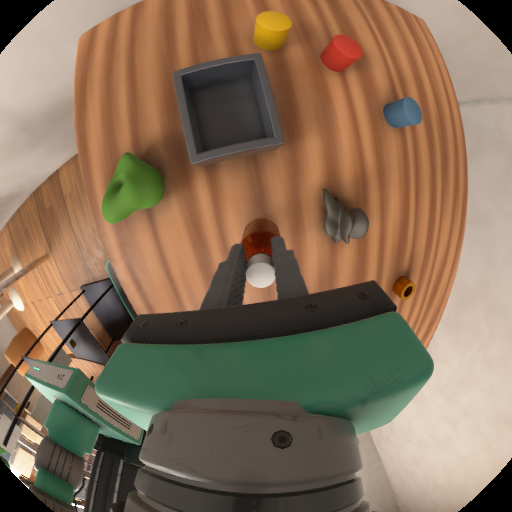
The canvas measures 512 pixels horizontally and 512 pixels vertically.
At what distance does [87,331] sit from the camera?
0.712m

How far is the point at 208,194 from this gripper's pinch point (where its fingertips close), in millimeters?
113

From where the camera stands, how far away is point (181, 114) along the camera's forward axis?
156mm

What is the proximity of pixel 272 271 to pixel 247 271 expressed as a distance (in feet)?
0.068

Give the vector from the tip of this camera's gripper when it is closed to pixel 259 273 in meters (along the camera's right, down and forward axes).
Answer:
(0.000, 0.019, -0.022)

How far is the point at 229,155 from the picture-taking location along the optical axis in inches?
7.32

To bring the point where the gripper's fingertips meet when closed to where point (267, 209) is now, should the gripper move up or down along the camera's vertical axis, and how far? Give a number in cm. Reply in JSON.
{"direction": "up", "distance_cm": 5.7}

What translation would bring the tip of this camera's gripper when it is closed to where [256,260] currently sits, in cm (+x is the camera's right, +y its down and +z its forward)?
(-0.3, 0.8, -2.3)

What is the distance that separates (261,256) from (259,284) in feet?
0.079

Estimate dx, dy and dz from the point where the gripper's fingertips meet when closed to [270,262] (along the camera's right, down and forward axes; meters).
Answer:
(0.009, 0.009, -0.022)

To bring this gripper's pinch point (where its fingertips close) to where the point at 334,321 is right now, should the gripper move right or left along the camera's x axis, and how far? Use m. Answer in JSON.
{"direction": "right", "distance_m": 0.022}

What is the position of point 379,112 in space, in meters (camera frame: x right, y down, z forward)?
(0.191, -0.222, 0.203)

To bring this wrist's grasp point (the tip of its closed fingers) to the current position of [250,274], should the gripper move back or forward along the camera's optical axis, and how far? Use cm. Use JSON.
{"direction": "back", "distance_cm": 2.2}

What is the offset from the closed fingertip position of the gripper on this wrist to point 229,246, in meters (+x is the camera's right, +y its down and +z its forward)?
(-0.040, -0.009, 0.083)

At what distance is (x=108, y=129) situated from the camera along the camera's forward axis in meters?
0.184

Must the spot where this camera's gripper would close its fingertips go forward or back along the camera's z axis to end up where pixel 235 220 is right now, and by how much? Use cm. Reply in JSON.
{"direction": "forward", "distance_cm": 7.0}

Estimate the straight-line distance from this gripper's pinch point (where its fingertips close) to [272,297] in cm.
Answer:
14.2

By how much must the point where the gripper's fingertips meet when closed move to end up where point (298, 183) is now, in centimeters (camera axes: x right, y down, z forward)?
(5.3, -9.2, 5.8)

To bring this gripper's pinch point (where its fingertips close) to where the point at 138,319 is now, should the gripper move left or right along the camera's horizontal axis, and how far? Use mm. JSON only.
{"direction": "left", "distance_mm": 59}

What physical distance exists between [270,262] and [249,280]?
0.024m
